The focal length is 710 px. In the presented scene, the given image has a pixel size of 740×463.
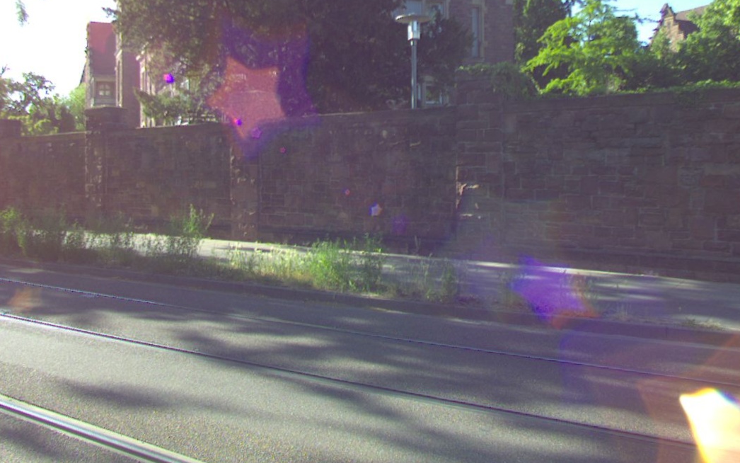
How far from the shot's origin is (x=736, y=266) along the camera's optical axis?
8.87 meters

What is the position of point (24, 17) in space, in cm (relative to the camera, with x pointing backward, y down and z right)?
(-1850, -578, -964)

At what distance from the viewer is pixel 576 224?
997 cm

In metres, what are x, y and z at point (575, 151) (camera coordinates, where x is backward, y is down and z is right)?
(-9.90, -1.08, 2.79)

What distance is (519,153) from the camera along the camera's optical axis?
10.3 meters

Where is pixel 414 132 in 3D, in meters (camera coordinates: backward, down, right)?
(-11.19, -1.54, 0.69)

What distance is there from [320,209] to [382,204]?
4.30ft

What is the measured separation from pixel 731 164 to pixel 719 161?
130mm

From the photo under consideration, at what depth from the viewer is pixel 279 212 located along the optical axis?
12902 mm

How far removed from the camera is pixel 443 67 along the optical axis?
1957 centimetres

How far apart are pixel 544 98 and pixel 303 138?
4.30 metres

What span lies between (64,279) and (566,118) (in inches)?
296

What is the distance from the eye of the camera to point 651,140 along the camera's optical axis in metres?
9.37

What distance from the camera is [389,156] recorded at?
37.8ft

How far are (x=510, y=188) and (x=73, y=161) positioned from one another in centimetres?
1097

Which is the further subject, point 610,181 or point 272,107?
point 272,107

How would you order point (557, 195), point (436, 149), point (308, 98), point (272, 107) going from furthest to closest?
point (308, 98) > point (272, 107) > point (436, 149) > point (557, 195)

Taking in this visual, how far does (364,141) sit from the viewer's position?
11.7 metres

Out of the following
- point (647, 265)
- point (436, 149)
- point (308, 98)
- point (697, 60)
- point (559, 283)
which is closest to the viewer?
point (559, 283)

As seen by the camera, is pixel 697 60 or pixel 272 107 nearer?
pixel 272 107

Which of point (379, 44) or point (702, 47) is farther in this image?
point (702, 47)

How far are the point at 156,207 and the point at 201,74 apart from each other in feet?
21.0

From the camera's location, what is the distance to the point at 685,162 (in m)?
9.18
